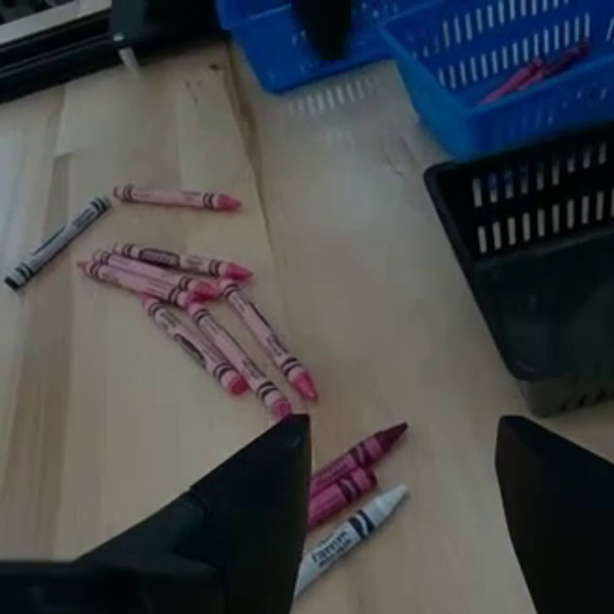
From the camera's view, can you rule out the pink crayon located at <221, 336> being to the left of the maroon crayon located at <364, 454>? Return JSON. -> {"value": "no"}
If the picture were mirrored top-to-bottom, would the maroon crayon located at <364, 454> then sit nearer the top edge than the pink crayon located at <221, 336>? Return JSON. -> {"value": "yes"}
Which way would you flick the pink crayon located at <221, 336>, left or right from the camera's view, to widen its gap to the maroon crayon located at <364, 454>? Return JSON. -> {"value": "left"}
